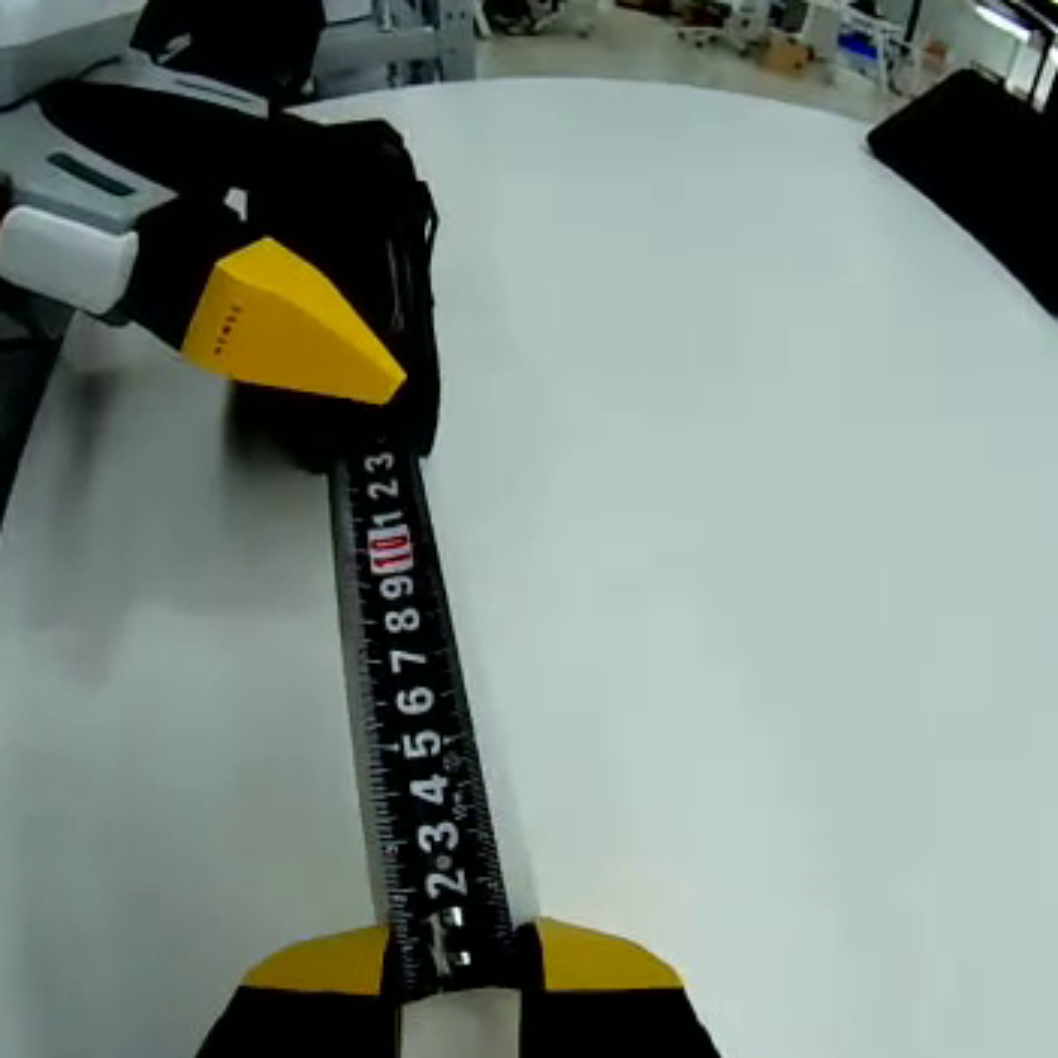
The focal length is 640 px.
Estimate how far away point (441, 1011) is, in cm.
11.8
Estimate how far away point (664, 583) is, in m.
0.16
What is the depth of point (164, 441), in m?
0.19
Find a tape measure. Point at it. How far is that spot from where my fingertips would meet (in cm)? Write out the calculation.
Where the fingertips would meet: pixel (480, 899), depth ≈ 12.5 cm
Tape measure: pixel (450, 929), depth ≈ 10.6 cm
Forward = object depth - fingertip depth = 10.6 - 12.5 = -1.9 cm
Right of the fingertips ≈ -0.6 cm
Down from the fingertips ≈ -0.3 cm
Total distance = √(forward² + right² + down²) = √((-1.9)² + (-0.6)² + (-0.3)²) = 2.0 cm
